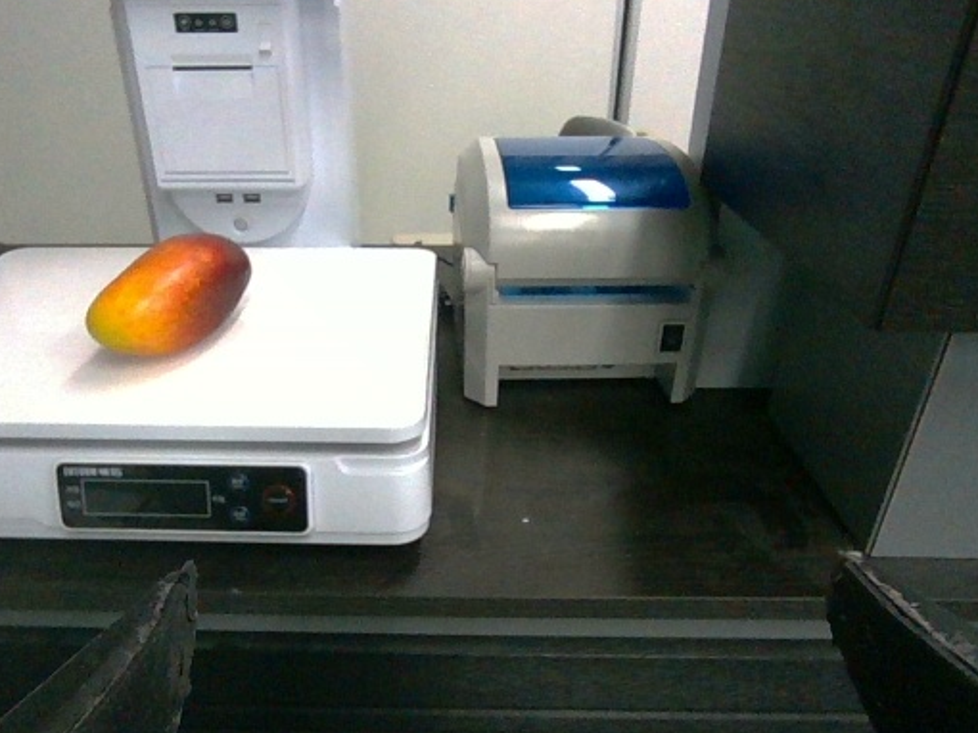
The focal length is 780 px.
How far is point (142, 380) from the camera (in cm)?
42.7
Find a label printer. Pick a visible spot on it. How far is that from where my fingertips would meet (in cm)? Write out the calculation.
Where the fingertips would meet: at (499, 592), depth ≈ 10.1 cm
Label printer: at (582, 267), depth ≈ 52.3 cm
Ahead = object depth - fingertip depth = 52.3 - 10.1 = 42.2 cm
Right of the fingertips ≈ 9.3 cm
Down from the fingertips ≈ -12.4 cm
Distance = sqrt(ahead^2 + right^2 + down^2) = sqrt(42.2^2 + 9.3^2 + (-12.4)^2) = 45.0 cm
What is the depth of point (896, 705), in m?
0.085
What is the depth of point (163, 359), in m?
0.449
